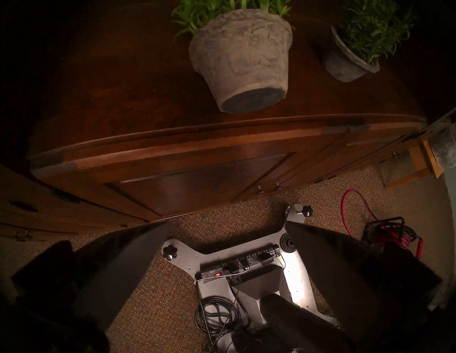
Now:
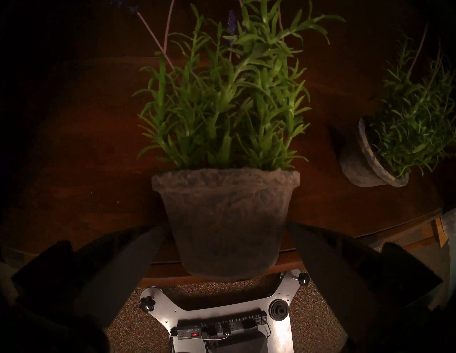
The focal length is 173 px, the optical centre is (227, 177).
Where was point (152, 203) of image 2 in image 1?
[182, 89]
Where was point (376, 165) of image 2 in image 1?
[348, 52]
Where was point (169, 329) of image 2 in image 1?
[193, 276]
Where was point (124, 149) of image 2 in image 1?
[149, 58]
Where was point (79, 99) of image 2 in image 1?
[99, 36]
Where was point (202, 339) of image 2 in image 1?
[225, 277]
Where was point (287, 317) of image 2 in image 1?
[298, 248]
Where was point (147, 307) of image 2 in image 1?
[170, 256]
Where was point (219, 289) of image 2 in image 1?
[232, 232]
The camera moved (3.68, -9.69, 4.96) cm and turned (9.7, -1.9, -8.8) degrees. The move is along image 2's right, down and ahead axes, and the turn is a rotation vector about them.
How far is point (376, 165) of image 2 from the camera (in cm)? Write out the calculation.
In image 1: (348, 52)
Lens distortion: too large to triangulate
Estimated depth ≈ 16.6 cm
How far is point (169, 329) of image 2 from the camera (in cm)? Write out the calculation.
In image 1: (193, 276)
Lens distortion: too large to triangulate
Estimated depth ≈ 59.5 cm
